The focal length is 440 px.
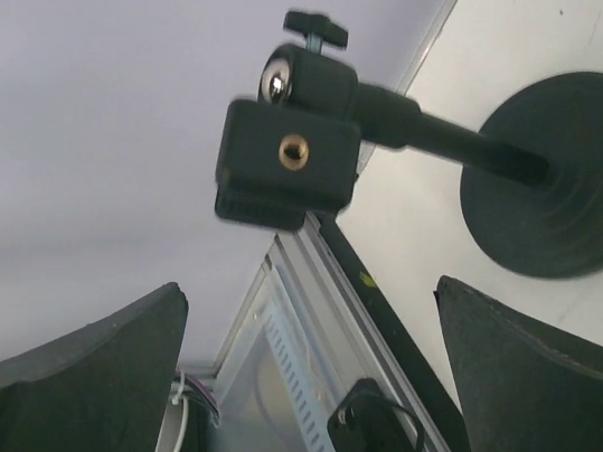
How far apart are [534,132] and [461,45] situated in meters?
0.105

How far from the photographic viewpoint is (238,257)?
0.507 m

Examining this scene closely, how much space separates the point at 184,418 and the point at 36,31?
47.8cm

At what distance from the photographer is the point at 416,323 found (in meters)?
0.308

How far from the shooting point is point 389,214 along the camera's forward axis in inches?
13.66

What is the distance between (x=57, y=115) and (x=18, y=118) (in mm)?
27

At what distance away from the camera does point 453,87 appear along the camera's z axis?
30.9 centimetres

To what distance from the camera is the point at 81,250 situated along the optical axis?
1.417ft

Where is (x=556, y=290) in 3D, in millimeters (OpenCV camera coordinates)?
(136, 34, 226)

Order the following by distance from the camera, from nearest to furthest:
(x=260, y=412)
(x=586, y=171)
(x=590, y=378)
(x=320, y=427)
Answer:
(x=590, y=378) < (x=586, y=171) < (x=320, y=427) < (x=260, y=412)

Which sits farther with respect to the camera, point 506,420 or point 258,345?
point 258,345

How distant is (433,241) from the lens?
305 millimetres

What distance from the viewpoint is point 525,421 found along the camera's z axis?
0.279ft

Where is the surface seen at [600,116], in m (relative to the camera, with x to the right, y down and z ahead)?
(0.149, -0.054, 0.212)

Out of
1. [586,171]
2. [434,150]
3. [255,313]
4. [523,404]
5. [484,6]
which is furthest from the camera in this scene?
[255,313]

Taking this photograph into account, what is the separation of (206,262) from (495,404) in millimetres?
424

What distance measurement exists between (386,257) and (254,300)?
23.7 cm

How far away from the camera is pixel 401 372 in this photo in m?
0.314

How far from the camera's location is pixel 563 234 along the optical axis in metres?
0.218

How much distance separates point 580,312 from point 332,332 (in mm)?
213

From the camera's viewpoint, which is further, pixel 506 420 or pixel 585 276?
pixel 585 276

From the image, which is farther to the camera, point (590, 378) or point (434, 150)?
point (434, 150)

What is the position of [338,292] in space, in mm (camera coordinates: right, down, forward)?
(33, 60, 389)
